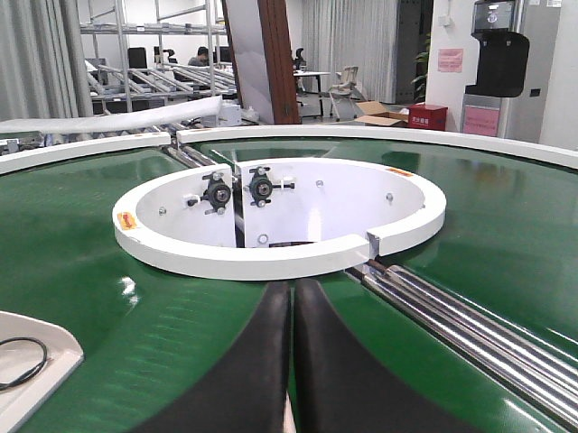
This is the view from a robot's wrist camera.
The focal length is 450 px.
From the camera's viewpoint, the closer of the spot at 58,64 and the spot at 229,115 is the spot at 229,115.
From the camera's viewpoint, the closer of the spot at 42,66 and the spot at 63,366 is the spot at 63,366.
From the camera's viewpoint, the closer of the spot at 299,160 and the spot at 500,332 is the spot at 500,332.
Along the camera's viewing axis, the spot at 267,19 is 6.3 feet out.
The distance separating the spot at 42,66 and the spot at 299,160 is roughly 7.0 feet.
